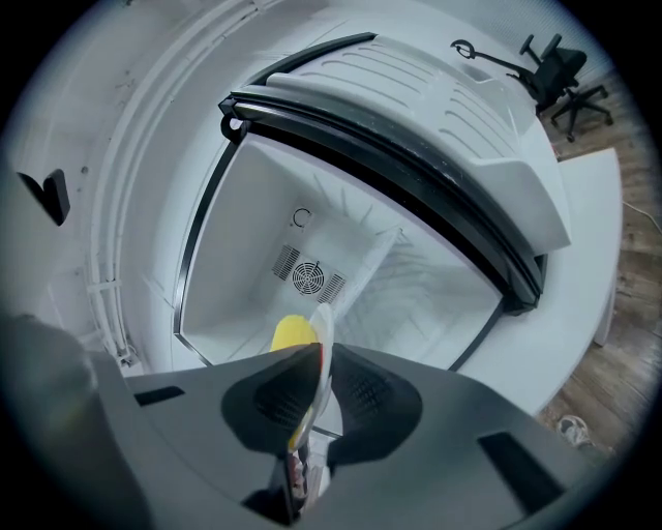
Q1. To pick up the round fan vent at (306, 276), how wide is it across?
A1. The breadth of the round fan vent at (306, 276) is about 8.0 cm.

